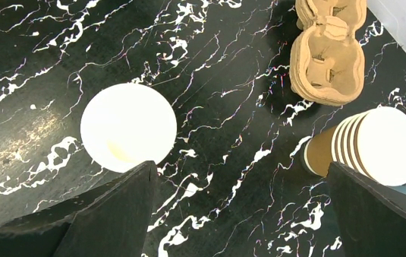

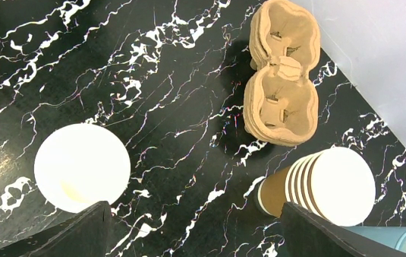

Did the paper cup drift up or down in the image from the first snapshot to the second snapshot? down
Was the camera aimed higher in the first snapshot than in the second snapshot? no
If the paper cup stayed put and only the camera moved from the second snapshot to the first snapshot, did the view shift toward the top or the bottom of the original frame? the bottom
